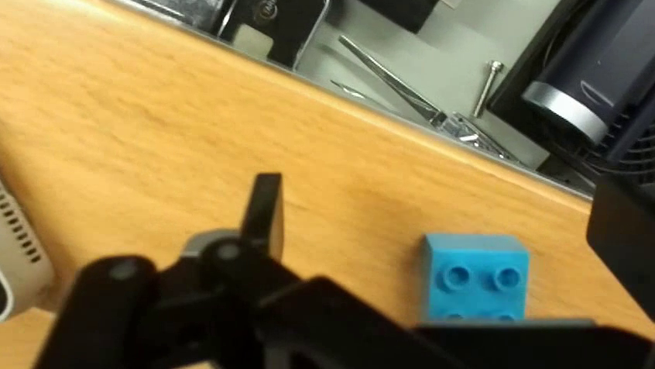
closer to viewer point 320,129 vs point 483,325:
Point 483,325.
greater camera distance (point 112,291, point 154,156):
Point 154,156.
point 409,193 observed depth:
20.8cm.
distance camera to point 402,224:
21.1cm.
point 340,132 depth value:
20.4cm.
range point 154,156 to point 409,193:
9.4cm.
